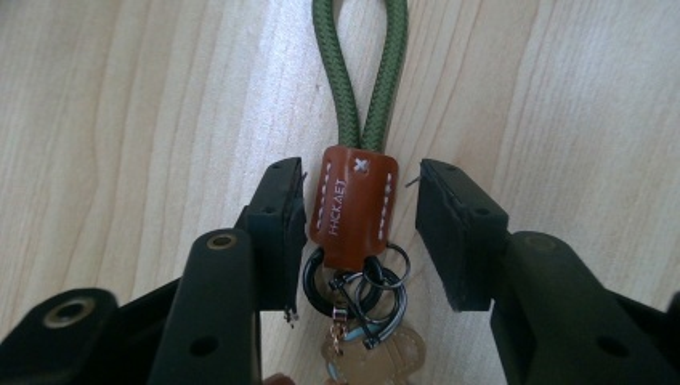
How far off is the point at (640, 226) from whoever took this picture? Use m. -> Approx. 0.120 meters
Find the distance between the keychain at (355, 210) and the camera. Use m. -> Approx. 0.112 meters
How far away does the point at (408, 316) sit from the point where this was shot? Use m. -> Approx. 0.125 meters
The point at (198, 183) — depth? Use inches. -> Approx. 5.0 inches
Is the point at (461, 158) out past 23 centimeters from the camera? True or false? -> False
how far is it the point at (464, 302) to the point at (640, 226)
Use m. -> Approx. 0.087 meters
